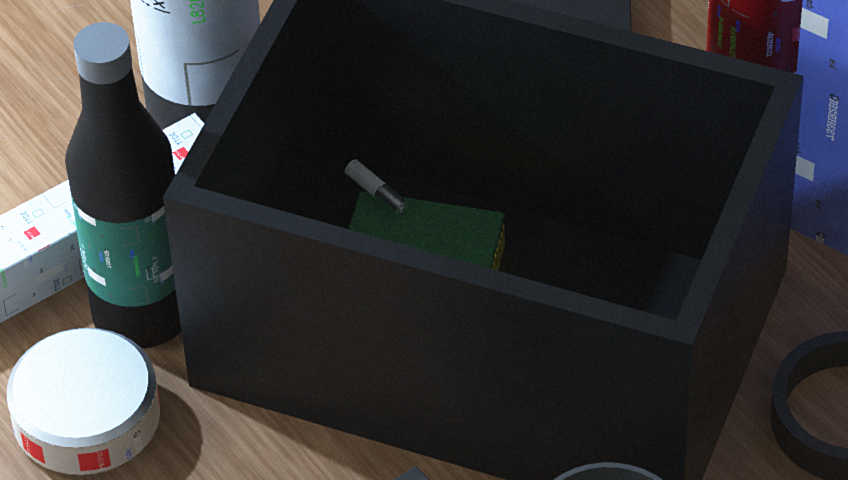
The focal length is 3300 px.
Input: Not the pixel distance, the real one: how far is the can at pixel 83,401 from pixel 18,271?
Output: 0.1 meters
Input: Not the pixel distance, the real one: how far is the battery at pixel 376,187 from the bottle at pixel 121,194?
Output: 0.2 meters
Input: Not the pixel distance, the real one: how far is pixel 361,77 from pixel 689,367?
Output: 0.3 meters
